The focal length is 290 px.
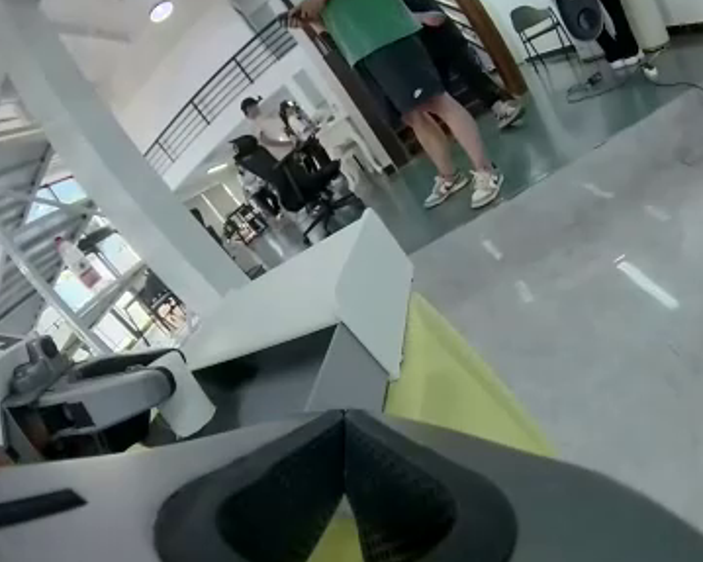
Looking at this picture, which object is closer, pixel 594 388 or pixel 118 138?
pixel 594 388

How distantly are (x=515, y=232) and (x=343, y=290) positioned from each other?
4.016 ft

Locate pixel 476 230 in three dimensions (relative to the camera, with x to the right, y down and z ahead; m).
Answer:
(0.529, -0.211, 1.188)

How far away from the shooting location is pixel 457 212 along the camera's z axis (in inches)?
52.33

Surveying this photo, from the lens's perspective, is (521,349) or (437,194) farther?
(437,194)

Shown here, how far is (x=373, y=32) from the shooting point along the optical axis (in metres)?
0.921

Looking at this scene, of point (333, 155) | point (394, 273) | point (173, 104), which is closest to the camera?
point (394, 273)

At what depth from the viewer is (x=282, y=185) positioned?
2.301 m

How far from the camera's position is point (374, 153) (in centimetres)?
289.5

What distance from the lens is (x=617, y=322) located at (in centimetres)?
74.5

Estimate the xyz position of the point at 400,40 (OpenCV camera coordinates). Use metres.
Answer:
(0.194, -0.923, 0.936)

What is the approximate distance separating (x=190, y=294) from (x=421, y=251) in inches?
42.45

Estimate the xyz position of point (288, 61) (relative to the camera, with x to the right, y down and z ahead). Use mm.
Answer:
(-1321, -4660, 5318)

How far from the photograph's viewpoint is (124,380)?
16.9 centimetres

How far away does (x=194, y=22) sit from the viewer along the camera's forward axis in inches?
190.15

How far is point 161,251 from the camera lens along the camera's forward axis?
118.3cm

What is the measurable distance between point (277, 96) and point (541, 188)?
20.873 ft

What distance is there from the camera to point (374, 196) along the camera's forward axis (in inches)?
97.78

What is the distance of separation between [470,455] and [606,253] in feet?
4.127

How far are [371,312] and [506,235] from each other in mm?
1191

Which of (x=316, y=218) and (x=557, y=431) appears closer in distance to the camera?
(x=557, y=431)

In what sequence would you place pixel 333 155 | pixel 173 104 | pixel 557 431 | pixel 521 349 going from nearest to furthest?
pixel 557 431
pixel 521 349
pixel 333 155
pixel 173 104

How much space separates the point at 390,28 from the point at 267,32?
21.262 feet
